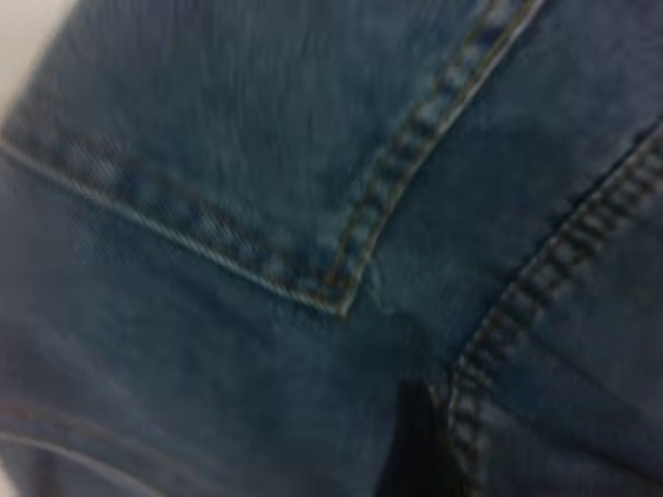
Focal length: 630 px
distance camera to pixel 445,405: 17.3 centimetres.
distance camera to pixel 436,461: 9.3 centimetres.
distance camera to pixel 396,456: 9.3 centimetres.
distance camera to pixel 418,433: 10.1 centimetres.
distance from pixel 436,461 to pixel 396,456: 0.6 centimetres.
